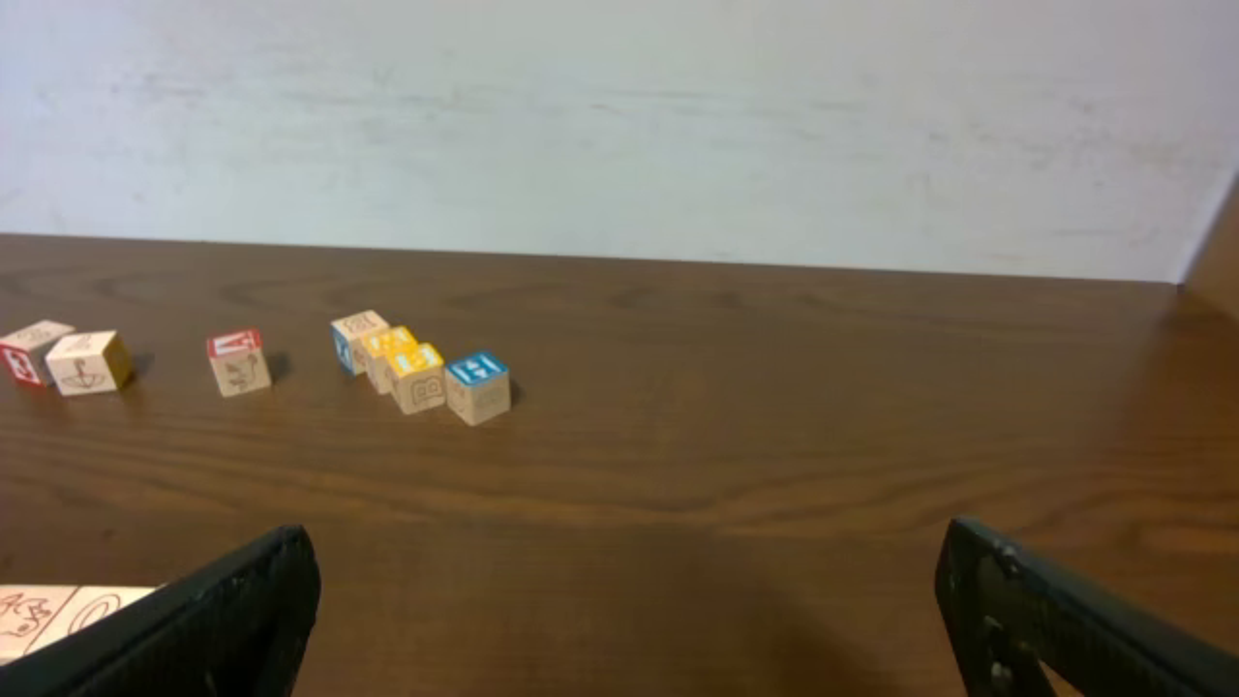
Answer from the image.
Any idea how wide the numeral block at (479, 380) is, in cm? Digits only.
4.0

